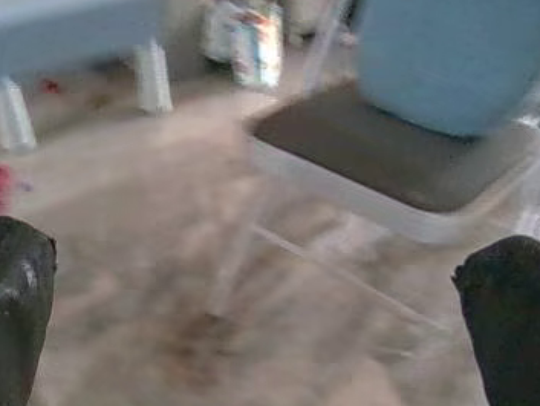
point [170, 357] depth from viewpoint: 1.11 m
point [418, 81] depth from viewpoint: 0.96 m
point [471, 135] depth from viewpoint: 0.95 m
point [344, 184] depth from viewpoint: 0.86 m
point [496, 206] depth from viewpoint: 0.88 m
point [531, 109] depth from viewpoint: 0.98 m
